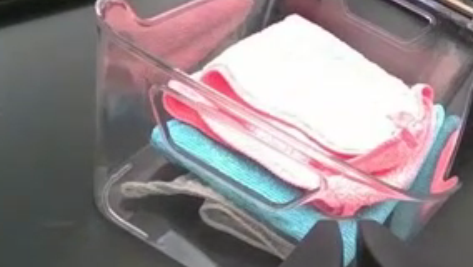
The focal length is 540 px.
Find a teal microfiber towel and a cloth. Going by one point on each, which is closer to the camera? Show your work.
Teal microfiber towel: at (293, 221), depth ~ 27.4 cm
Cloth: at (317, 92), depth ~ 33.0 cm
Depths: 27.4 < 33.0
Closer: teal microfiber towel
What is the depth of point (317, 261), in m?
0.08
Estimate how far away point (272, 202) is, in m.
0.27
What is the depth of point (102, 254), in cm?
26.3
